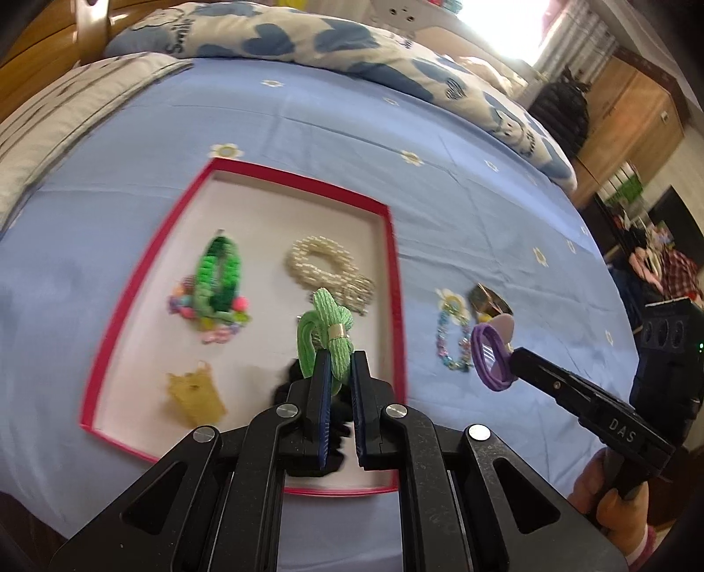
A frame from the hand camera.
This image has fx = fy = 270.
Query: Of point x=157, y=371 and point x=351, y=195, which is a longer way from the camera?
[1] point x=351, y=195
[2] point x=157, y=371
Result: [1] point x=351, y=195
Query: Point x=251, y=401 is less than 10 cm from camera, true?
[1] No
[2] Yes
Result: [1] No
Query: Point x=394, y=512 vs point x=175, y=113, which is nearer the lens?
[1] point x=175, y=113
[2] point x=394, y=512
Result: [2] point x=394, y=512
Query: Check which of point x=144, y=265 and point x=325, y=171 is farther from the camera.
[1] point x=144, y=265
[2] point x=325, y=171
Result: [2] point x=325, y=171
